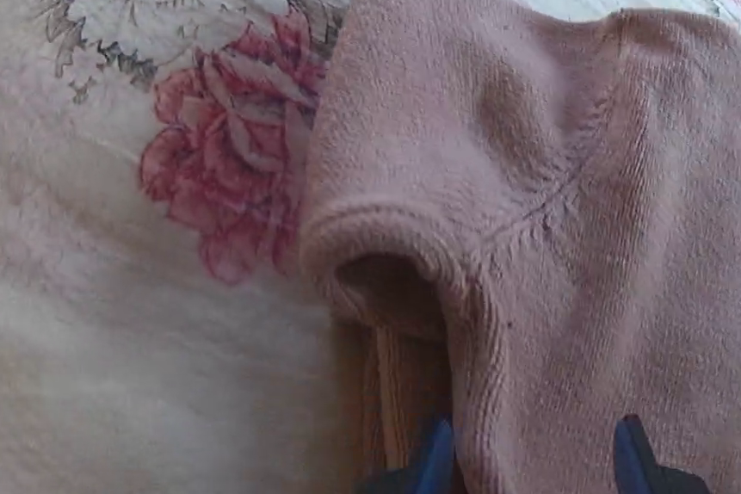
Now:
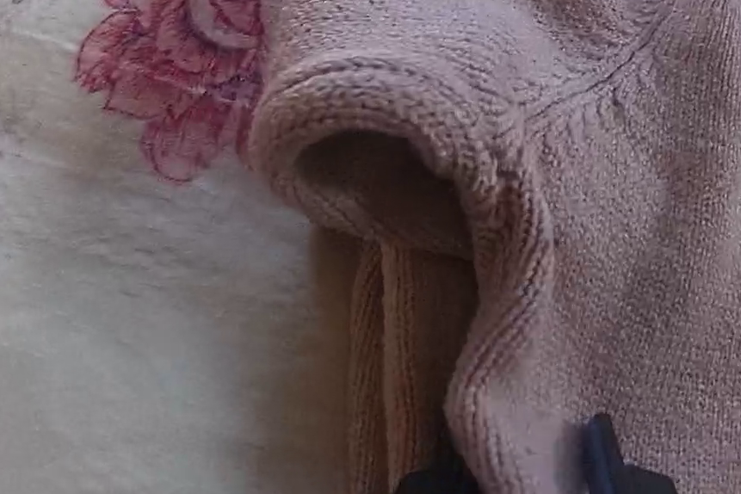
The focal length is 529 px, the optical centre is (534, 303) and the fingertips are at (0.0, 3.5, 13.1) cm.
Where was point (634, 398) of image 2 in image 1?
[551, 449]
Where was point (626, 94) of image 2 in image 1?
[554, 220]
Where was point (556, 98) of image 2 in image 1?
[501, 226]
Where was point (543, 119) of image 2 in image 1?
[492, 242]
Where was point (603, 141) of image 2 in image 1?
[533, 258]
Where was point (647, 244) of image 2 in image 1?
[561, 335]
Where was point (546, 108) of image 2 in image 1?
[494, 234]
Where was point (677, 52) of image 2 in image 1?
[598, 183]
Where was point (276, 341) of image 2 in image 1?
[310, 408]
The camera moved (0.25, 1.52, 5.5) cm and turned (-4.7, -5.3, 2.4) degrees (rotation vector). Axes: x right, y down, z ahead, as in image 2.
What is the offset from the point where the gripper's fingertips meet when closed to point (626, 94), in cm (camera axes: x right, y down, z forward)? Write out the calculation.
Same point in image 1: (554, 220)
Lens distortion: too large to triangulate
Depth ≈ 13.5 cm
Right of the camera ≈ 2.5 cm
Down from the camera ≈ -5.7 cm
Offset = (right, down, depth) − fingertips = (2.5, -5.7, 13.5) − (0.0, 3.5, 13.1) = (2.5, -9.2, 0.4) cm
Between the fingers? no
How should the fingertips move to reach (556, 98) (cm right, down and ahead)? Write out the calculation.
Same point in image 1: (501, 226)
Lens distortion: too large to triangulate
Depth ≈ 12.1 cm
Right of the camera ≈ 0.5 cm
Down from the camera ≈ -5.0 cm
Offset = (right, down, depth) − fingertips = (0.5, -5.0, 12.1) − (0.0, 3.5, 13.1) = (0.5, -8.5, -1.0) cm
Between the fingers? no
